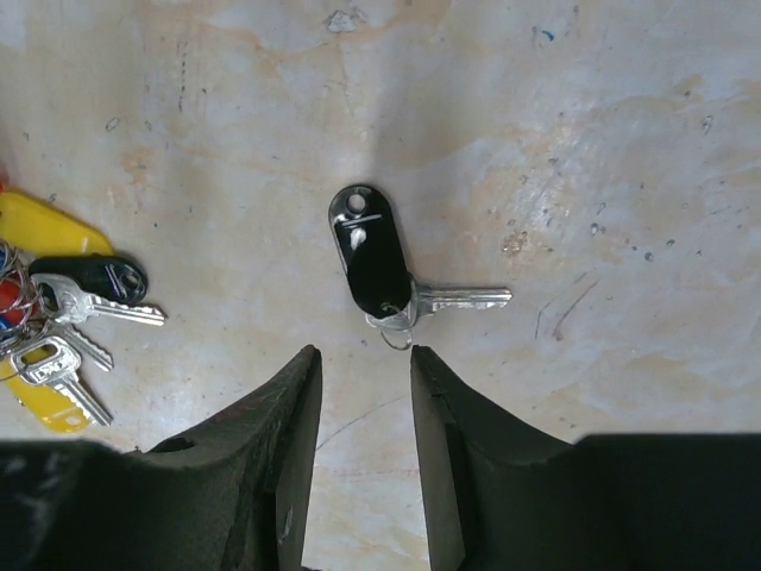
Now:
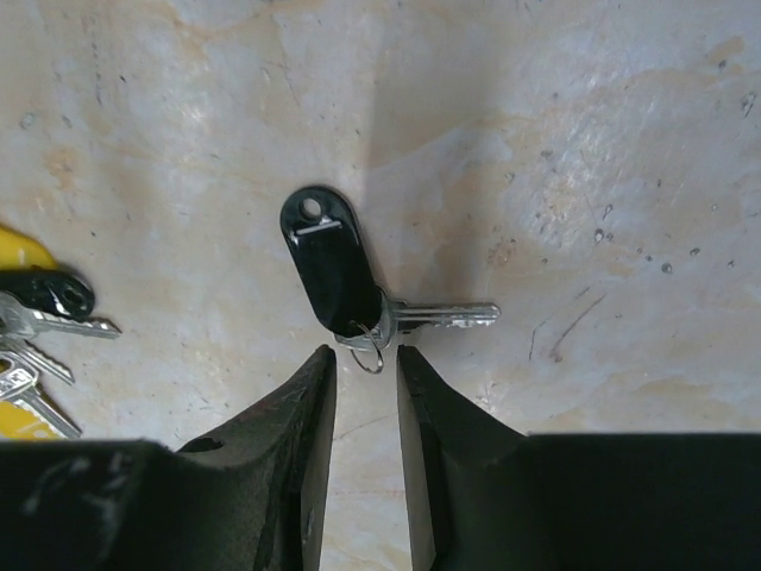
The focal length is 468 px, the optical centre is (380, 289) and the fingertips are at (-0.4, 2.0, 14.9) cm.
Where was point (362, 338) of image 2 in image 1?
[391, 318]
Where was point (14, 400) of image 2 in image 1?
[55, 384]
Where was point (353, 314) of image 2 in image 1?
[386, 297]
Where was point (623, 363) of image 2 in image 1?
[614, 341]
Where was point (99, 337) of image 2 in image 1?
[144, 323]
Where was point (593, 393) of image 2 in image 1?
[589, 368]
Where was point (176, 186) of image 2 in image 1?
[238, 183]
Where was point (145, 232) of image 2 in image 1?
[204, 223]
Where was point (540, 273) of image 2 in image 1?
[546, 260]
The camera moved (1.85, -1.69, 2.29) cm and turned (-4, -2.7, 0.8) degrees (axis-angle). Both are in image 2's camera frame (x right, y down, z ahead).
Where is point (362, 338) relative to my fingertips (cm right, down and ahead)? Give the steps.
Match in image 1: (391, 318)
Lens distortion: small
Without the rotation = (391, 318) rotated by (4, 2.7, -0.8) degrees = (413, 285)
Shift in y = 285 − 338 = -53 px
Pixels from centre = 285 − 289 = -4 px
Depth = (focal length × move down − pixels from centre × move ahead) / shift = (468 × (-1.69) − (-4) × 2.29) / (-53) = (-790.92 − (-9.16)) / (-53) = -781.76 / (-53) = 14.8 cm
Right of the camera = (x − centre x) × depth / focal length = (362 − 380) × 14.8 / 468 = -0.6 cm
Down from the camera = (y − centre y) × depth / focal length = (338 − 289) × 14.8 / 468 = 1.5 cm
Offset = (right, down, depth) − fingertips = (-0.6, 1.5, 14.8) − (-0.4, 2.0, 14.9) = (-0.2, -0.5, -0.1) cm
Between the fingers? yes
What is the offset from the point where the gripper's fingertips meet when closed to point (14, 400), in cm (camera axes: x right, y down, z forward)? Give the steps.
Match in image 1: (55, 384)
Lens distortion: small
Without the rotation = (55, 384) rotated by (4, 2.7, -0.8) degrees = (91, 352)
Shift in x = 91 − 14 = 77 px
Pixels from centre = 91 − 380 = -289 px
Depth = (focal length × move right − pixels from centre × move ahead) / shift = (468 × 1.85 − (-289) × 2.29) / 77 = (865.8 − (-661.81)) / 77 = 1527.61 / 77 = 19.8 cm
Right of the camera ≈ -15.7 cm
Down from the camera ≈ 4.8 cm
Offset = (right, down, depth) − fingertips = (-15.7, 4.8, 19.8) − (-0.4, 2.0, 14.9) = (-15.3, 2.8, 4.9) cm
Between the fingers? no
